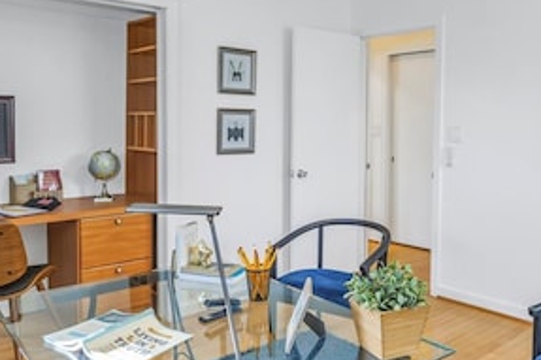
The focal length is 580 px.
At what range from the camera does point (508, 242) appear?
3.75 m

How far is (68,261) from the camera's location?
360cm

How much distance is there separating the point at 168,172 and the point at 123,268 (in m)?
0.65

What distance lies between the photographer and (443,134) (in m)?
4.01

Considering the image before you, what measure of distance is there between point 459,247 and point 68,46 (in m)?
3.00

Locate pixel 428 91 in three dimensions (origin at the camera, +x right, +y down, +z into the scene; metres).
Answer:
(1.60, -0.90, 5.76)

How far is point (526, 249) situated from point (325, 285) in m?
1.50

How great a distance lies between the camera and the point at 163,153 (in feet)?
12.0

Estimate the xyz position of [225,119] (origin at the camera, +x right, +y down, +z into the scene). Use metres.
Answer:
(-0.30, -0.41, 3.90)

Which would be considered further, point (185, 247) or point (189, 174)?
point (189, 174)

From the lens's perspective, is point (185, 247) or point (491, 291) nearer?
point (185, 247)

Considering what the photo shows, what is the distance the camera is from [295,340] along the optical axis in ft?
6.20

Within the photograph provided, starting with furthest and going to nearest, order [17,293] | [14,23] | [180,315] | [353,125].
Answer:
[353,125] → [14,23] → [17,293] → [180,315]

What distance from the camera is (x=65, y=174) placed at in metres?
4.02

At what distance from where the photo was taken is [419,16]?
4.11 metres

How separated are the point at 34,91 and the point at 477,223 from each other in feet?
10.0

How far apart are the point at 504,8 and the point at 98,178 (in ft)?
9.40

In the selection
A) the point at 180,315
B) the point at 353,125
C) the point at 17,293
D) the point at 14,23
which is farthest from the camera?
the point at 353,125

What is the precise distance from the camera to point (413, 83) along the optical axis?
5.89 m

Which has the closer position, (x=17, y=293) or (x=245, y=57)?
(x=17, y=293)

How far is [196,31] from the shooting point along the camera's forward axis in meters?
3.71

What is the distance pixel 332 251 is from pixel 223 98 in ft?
4.67

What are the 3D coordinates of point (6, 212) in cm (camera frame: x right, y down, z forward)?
(-151, 18, 342)
